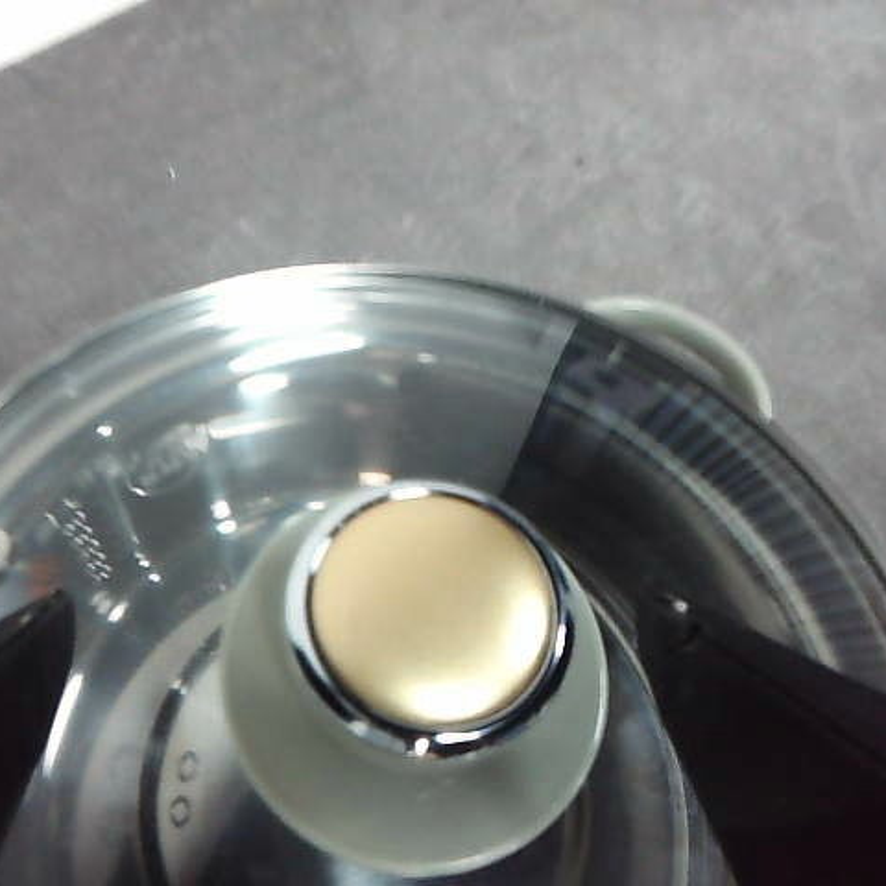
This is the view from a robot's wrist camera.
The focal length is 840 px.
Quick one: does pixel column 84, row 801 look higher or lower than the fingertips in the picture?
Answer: lower
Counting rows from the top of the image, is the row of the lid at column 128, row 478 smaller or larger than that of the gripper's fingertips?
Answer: smaller
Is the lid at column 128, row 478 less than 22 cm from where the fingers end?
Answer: yes
